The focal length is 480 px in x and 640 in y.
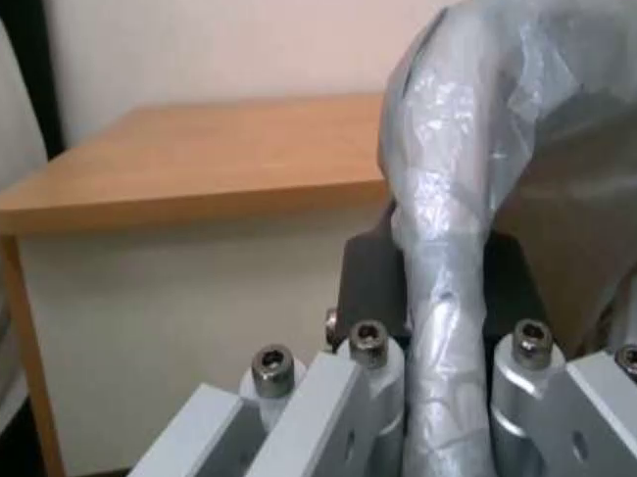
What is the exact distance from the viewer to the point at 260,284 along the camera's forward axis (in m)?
0.333

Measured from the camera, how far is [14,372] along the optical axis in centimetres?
41.7

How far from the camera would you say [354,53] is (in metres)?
0.615

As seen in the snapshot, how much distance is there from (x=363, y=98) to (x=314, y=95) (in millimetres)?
72

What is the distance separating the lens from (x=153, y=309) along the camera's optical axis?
0.335 metres

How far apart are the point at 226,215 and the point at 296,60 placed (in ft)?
1.135

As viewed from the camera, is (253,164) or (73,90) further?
(73,90)

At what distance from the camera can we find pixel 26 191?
13.29 inches

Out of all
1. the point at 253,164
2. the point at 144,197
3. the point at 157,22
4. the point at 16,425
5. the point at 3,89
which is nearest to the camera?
the point at 144,197

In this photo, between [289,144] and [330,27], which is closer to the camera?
[289,144]

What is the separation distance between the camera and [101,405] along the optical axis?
356 mm

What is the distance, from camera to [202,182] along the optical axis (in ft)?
1.072

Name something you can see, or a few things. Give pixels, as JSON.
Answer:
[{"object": "garbage bag", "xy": [586, 148]}]

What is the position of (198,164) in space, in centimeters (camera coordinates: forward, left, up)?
(36.7, 8.7, 4.2)

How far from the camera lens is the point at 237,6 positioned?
23.38 inches

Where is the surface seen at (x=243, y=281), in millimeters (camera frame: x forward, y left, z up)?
(332, 49, -22)

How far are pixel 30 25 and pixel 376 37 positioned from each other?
39.5cm

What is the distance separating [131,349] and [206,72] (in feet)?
1.122
